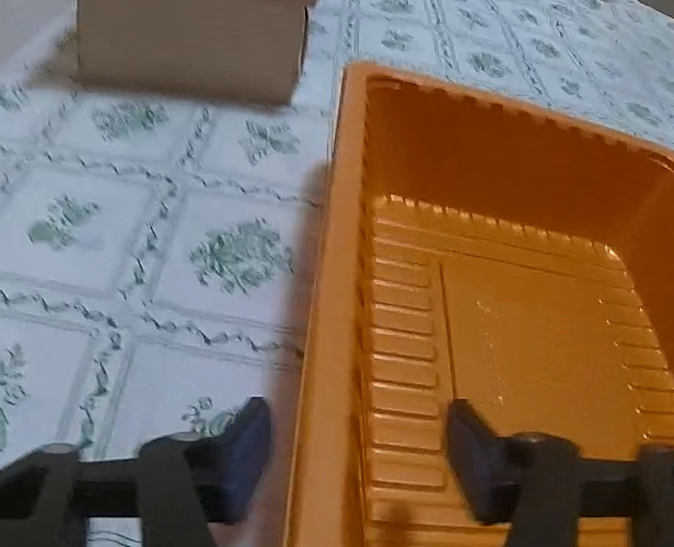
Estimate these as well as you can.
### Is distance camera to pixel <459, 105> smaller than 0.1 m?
No

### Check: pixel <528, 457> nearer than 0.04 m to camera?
No

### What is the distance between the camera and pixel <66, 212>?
Around 0.258 m

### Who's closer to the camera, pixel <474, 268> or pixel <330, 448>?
Pixel <330, 448>

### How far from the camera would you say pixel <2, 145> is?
Around 0.283 m

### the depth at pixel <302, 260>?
Around 0.269 m

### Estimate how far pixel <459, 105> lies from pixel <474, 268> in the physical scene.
Around 0.084 m

